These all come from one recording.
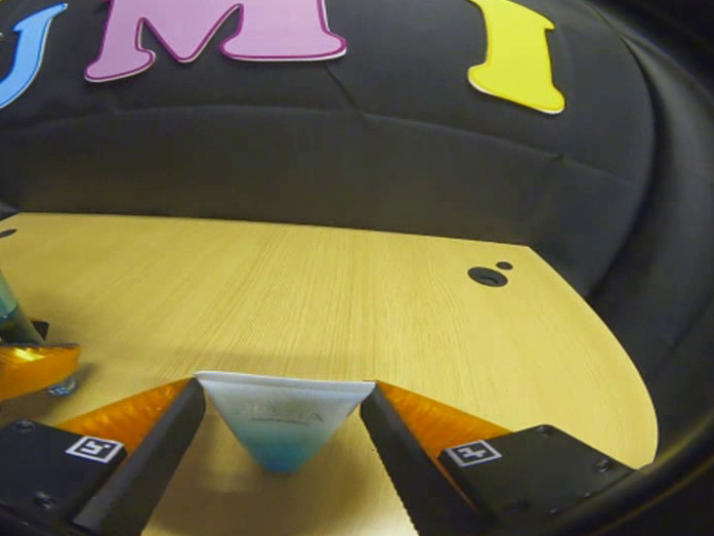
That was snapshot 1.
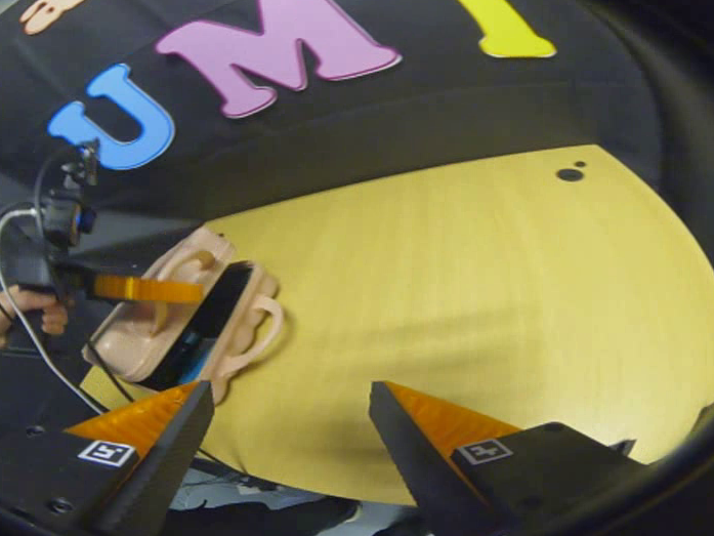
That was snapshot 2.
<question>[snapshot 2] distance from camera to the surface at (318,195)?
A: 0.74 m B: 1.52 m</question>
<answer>A: 0.74 m</answer>
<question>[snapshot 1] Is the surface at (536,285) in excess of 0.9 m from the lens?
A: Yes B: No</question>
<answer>B: No</answer>
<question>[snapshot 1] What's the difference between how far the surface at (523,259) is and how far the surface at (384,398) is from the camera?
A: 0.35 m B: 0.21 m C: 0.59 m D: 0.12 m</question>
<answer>A: 0.35 m</answer>
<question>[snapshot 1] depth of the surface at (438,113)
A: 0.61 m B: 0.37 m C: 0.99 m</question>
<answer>B: 0.37 m</answer>
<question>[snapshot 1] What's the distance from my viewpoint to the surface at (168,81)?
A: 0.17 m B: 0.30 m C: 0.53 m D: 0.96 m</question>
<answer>B: 0.30 m</answer>
